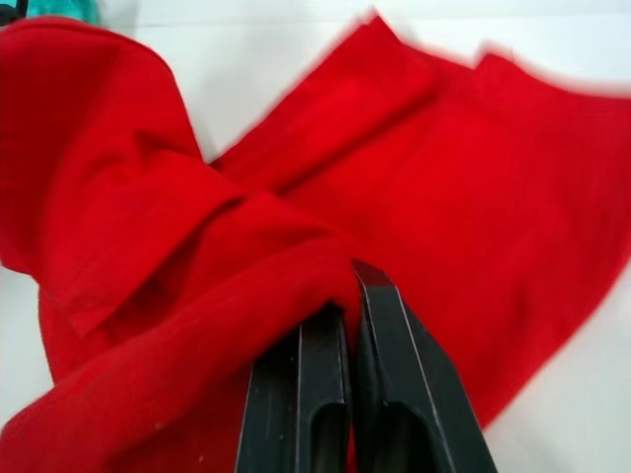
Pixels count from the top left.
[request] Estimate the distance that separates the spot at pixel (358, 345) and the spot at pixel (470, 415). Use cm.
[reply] 2.0 centimetres.
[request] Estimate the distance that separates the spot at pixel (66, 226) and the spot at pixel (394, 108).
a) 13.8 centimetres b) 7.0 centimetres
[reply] a)
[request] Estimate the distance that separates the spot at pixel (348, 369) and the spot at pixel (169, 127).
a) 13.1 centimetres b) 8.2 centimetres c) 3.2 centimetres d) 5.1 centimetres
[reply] a)
